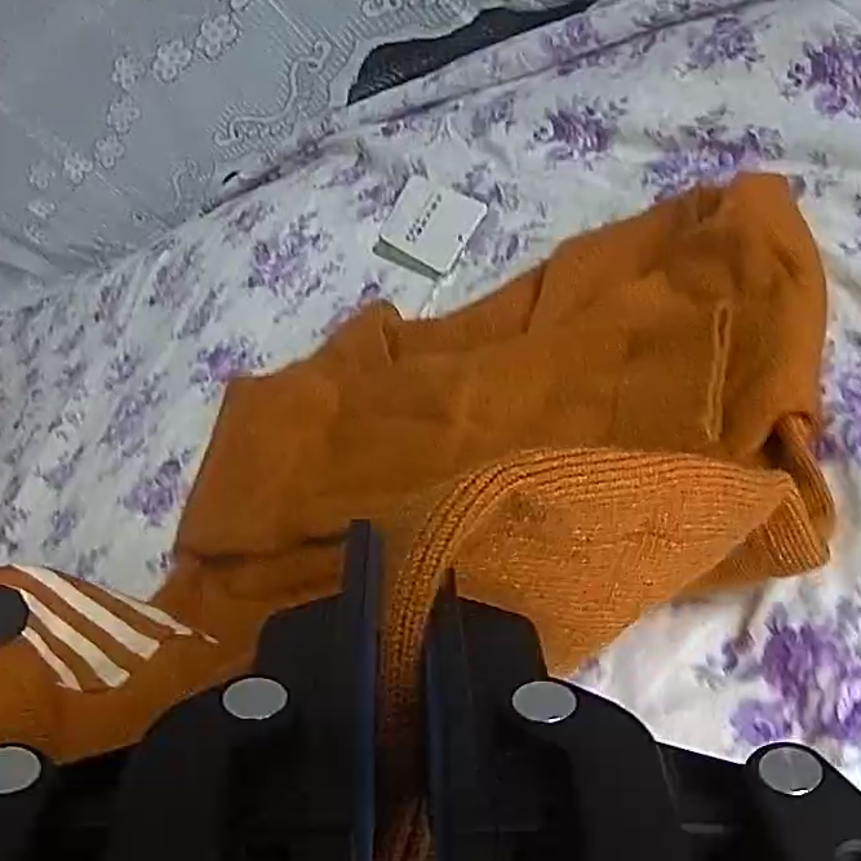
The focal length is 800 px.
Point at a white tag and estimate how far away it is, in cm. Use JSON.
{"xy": [431, 220], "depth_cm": 48.4}
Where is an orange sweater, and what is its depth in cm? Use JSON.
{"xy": [510, 418], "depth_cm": 31.1}
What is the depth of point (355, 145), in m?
0.620
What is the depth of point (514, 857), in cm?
6.6
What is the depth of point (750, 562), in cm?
19.2
